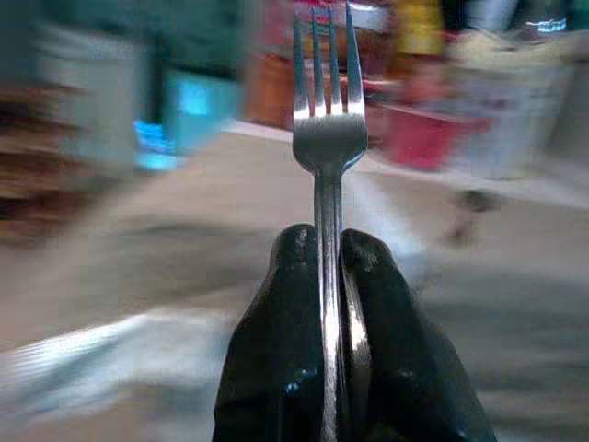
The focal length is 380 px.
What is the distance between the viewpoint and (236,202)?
0.298 m

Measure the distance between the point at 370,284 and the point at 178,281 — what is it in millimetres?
229

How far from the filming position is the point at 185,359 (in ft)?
0.947

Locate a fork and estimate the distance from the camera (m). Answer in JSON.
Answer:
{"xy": [328, 138], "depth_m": 0.121}

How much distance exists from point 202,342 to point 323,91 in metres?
0.232

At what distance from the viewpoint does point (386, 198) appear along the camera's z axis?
0.391 metres

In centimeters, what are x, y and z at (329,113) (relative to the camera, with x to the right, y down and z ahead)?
(1.1, -3.6, 12.5)

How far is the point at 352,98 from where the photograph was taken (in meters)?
0.126

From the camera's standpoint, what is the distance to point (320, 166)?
0.382ft

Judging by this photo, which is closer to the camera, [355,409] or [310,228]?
[355,409]

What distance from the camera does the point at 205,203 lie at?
0.932 feet

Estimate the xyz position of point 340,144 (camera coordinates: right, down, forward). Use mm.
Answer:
(14, -25, 120)

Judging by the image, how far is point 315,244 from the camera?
0.291 ft

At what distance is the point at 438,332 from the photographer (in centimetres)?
6.4

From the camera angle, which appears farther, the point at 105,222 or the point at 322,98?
the point at 105,222

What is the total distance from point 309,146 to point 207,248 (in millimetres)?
166

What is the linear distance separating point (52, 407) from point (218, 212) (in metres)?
0.183

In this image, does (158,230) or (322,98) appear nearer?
(322,98)
